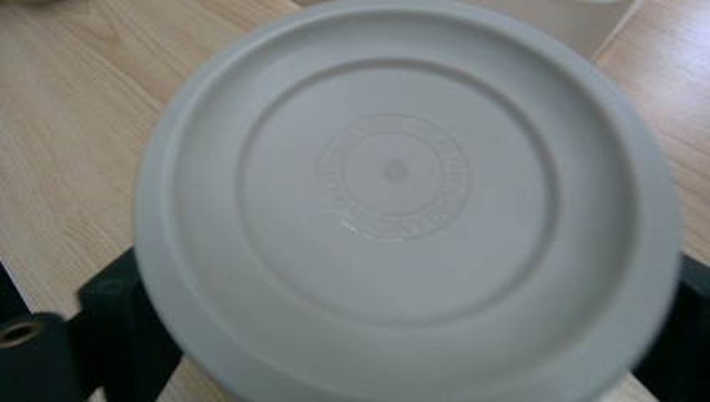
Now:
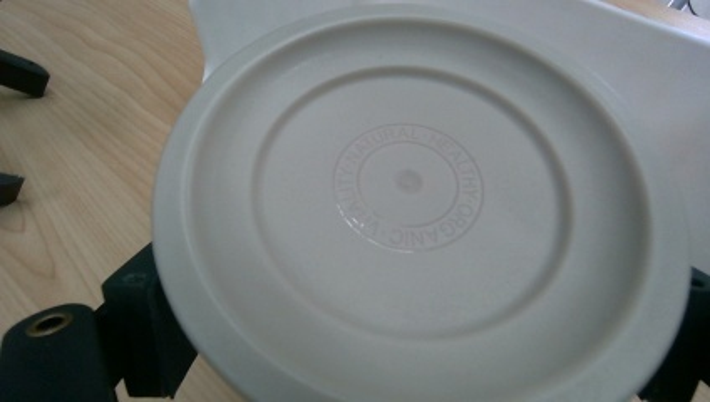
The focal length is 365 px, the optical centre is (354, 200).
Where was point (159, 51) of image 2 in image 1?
out of view
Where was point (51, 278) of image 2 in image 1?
[115, 42]
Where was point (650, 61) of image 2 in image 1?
out of view
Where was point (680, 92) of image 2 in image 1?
out of view
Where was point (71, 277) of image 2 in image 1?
[132, 41]
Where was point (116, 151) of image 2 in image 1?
out of view
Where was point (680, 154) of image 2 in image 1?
out of view
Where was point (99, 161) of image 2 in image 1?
out of view
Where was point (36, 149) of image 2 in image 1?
out of view
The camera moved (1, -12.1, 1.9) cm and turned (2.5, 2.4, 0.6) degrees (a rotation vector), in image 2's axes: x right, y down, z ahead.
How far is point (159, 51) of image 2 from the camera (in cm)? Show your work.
Same point in image 1: out of view, so can't triangulate
Depth by eye ≈ 29.4 cm
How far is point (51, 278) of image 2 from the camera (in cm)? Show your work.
Same point in image 1: (115, 42)
Lens distortion: small
With the camera's turn undone = (115, 42) rotated by (-2.5, -2.4, -0.6) degrees = (95, 59)
Parallax in y = 59 - 278 = -219 px
Pixels from centre = 59 - 200 = -141 px
Depth = (focal length * move down - pixels from centre * move ahead) / parallax = (365 * (-12.1) - (-141) * 1.9) / (-219) = (-4416.5 - (-267.9)) / (-219) = -4148.6 / (-219) = 18.9 cm
